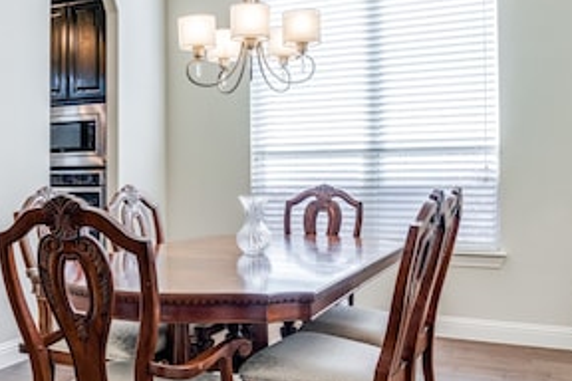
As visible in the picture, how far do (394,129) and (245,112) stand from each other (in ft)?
3.49

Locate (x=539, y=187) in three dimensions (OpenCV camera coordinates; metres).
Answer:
(1.49, -0.02, 4.39)

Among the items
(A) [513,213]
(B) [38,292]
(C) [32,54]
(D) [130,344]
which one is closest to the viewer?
(B) [38,292]

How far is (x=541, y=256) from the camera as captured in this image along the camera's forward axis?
440 cm

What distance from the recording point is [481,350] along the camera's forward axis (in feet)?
13.9

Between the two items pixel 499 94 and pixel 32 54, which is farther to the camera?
pixel 499 94

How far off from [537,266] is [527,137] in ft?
2.56

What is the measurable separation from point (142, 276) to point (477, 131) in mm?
3375

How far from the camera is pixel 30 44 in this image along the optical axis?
376cm

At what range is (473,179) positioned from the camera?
14.8 feet

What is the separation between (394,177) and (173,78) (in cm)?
182

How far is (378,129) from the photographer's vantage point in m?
4.68

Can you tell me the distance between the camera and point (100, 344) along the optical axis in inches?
63.9

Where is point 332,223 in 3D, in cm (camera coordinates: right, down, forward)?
(24, 18, 382)

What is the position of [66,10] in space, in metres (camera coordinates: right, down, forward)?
(-1.64, -1.35, 4.86)

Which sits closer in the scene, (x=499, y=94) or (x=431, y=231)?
(x=431, y=231)

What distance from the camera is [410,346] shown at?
7.64ft

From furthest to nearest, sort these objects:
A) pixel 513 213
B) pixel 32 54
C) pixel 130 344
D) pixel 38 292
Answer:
1. pixel 513 213
2. pixel 32 54
3. pixel 130 344
4. pixel 38 292

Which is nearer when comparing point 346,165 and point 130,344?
point 130,344

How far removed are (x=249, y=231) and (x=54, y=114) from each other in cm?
270

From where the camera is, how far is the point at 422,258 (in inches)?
86.4

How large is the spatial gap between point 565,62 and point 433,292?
231 centimetres

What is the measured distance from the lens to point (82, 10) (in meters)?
4.81
